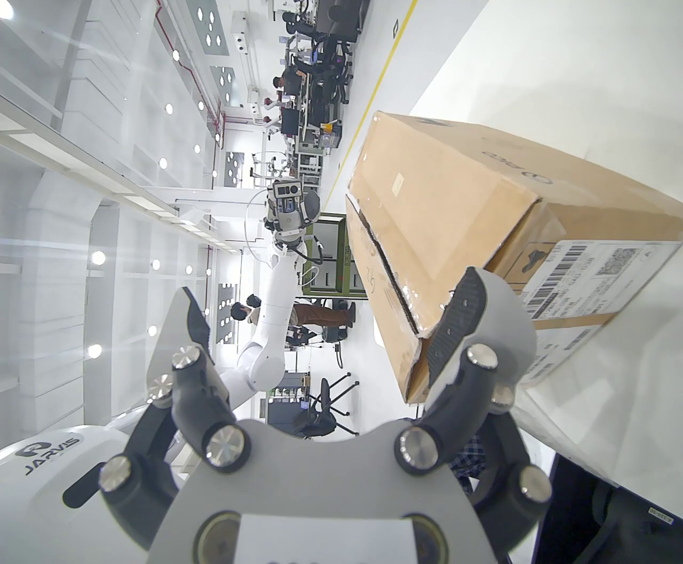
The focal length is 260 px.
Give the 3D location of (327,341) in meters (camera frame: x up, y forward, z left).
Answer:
(-0.977, 3.570, 0.033)

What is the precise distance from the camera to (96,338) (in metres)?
3.838

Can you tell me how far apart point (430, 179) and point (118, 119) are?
546.7 cm

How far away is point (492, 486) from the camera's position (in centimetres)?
6.1

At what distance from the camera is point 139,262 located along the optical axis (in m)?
4.594

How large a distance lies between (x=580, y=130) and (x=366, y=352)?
2791mm

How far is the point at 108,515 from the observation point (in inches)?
9.74

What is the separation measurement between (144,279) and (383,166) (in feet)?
18.494

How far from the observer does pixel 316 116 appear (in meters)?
4.036

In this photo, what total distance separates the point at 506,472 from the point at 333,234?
6.904 feet

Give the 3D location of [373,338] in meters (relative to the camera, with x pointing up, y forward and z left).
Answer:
(-0.701, 2.651, -0.460)

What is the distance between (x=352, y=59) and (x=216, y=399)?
4.656 metres

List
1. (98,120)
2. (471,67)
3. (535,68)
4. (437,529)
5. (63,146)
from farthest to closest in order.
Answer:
(98,120) → (63,146) → (471,67) → (535,68) → (437,529)

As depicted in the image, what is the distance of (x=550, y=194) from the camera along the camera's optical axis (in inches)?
4.84

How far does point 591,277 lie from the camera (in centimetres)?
16.1

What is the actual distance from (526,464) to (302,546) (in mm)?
60

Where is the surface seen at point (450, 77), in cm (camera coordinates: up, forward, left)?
(35.6, 44.3, -22.4)

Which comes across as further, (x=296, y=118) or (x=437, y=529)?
(x=296, y=118)

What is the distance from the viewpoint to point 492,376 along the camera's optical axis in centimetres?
6.9

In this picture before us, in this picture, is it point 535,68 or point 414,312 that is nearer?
point 414,312

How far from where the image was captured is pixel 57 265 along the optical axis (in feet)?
10.922

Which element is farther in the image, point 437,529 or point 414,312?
point 414,312

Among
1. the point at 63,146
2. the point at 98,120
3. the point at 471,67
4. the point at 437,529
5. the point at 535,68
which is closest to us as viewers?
the point at 437,529
